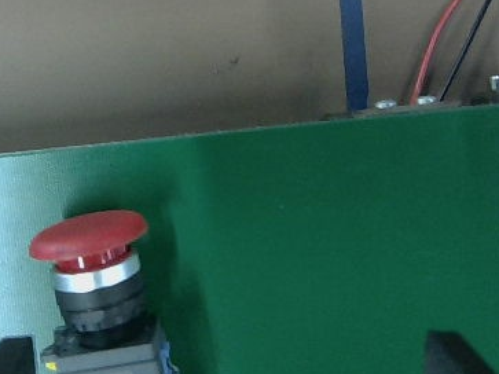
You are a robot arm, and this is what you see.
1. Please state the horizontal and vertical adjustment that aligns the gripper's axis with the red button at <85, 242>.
0.042 m to the left and 0.012 m up in the gripper's frame.
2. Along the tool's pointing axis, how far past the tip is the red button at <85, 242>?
Roughly 0.049 m.
